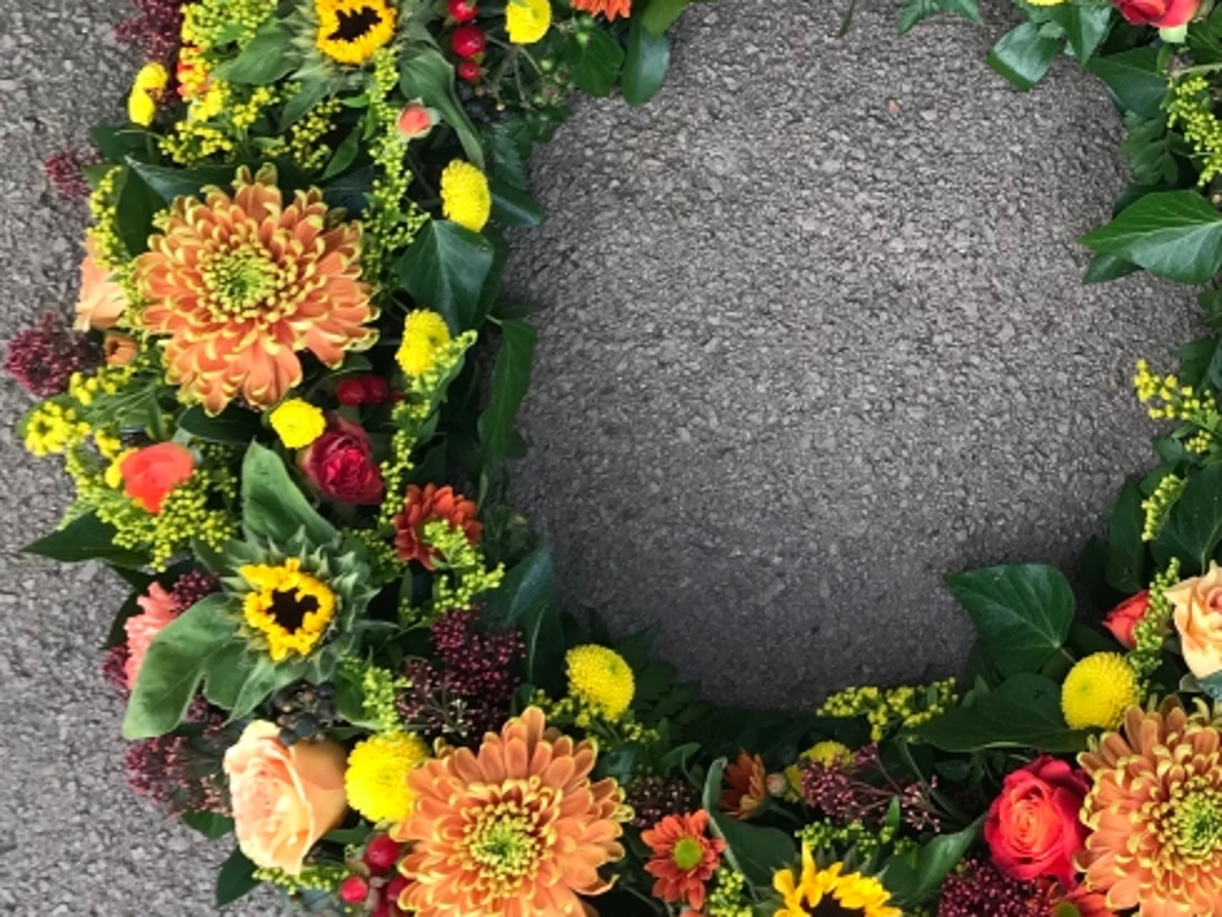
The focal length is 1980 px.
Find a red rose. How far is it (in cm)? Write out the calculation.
Position in the image: (1038, 820)
Edges: (1020, 878), (1055, 758)
Apparent span = √((1055 − 1020)² + (878 − 758)²) = 125 px
Real span ≈ 4.4 cm
Depth = focal length × real span ÷ apparent span = 1980 × 4.4 ÷ 125 = 69.7 cm
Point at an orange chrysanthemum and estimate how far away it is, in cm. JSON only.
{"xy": [508, 843], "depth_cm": 67.1}
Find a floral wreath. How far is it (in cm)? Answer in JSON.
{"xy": [1083, 693], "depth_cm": 74.6}
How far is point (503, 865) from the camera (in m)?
0.671
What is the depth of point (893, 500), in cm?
84.0
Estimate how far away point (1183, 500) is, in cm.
76.1
